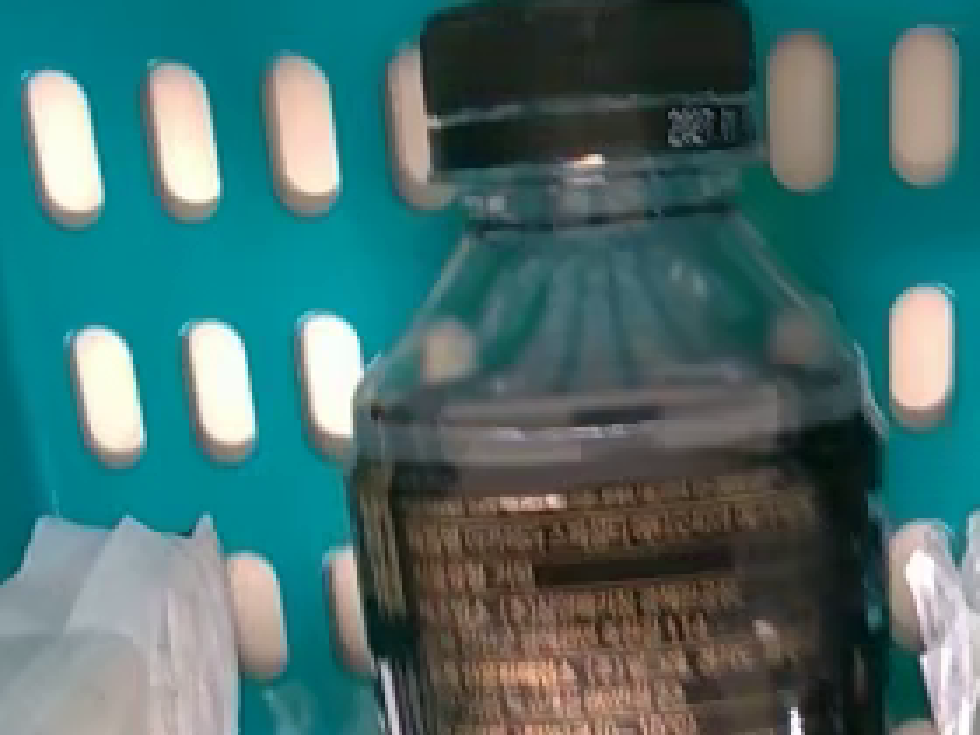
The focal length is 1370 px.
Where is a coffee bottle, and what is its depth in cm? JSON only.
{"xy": [638, 659], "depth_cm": 15.1}
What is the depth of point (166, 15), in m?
0.193
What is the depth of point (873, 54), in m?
0.195
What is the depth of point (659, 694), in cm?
15.2
